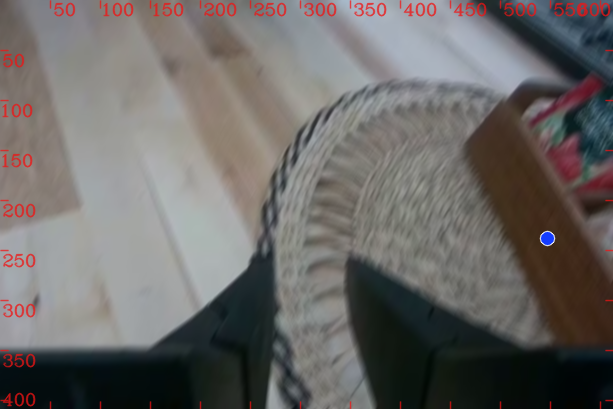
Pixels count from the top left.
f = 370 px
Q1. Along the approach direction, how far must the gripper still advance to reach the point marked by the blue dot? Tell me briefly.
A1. Approx. 10.6 centimetres.

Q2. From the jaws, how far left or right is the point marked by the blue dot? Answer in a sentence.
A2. It's 15.5 centimetres to the right.

